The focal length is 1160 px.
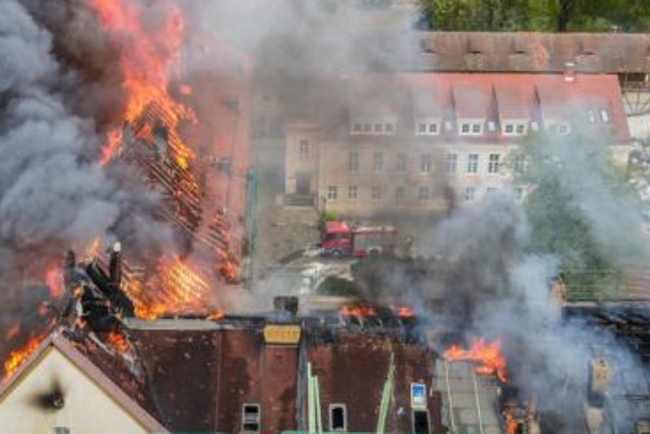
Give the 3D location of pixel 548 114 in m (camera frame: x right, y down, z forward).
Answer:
(10.60, -4.88, 55.90)

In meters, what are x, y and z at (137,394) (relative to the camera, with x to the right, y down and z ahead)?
(-4.67, 4.41, 28.46)

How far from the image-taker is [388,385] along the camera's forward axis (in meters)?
29.7

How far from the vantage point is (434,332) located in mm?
31252

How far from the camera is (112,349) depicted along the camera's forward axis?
28901mm

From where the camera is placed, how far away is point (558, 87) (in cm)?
5707

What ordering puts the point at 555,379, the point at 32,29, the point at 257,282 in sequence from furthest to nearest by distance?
1. the point at 257,282
2. the point at 32,29
3. the point at 555,379

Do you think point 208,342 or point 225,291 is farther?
point 225,291

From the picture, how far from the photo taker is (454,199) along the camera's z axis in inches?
2195

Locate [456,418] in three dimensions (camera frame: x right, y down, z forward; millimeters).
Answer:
(3304, 5105, 29395)

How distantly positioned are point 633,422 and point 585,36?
3809 cm

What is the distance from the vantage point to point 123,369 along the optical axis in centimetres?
2866

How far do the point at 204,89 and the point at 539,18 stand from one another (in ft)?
102

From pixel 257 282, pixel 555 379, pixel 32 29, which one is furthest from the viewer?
pixel 257 282

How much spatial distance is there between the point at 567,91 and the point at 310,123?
41.6 ft

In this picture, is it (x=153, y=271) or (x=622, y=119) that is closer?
(x=153, y=271)

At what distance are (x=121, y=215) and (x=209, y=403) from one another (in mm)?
8492

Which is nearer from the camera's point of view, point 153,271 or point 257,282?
point 153,271

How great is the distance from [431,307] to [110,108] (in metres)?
18.6

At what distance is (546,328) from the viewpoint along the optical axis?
1244 inches

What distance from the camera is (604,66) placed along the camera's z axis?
2491 inches

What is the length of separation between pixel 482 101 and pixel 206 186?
16494mm

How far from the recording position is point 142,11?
48536 millimetres
